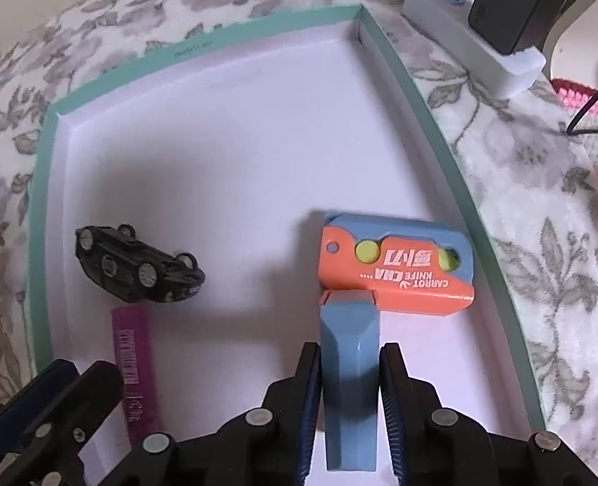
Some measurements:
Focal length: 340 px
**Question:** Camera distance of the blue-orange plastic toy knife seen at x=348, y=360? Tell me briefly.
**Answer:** The camera is 4 in from the blue-orange plastic toy knife seen at x=348, y=360.

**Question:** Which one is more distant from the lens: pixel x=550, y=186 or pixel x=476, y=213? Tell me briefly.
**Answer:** It would be pixel x=550, y=186.

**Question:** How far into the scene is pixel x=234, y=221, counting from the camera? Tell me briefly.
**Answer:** It's roughly 7 in from the lens.

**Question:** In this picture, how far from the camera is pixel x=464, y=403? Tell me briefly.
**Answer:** I'd say 5 in.

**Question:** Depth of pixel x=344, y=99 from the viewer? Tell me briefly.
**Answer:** 8 in from the camera.

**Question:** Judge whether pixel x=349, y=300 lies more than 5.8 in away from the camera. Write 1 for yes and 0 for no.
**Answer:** 0

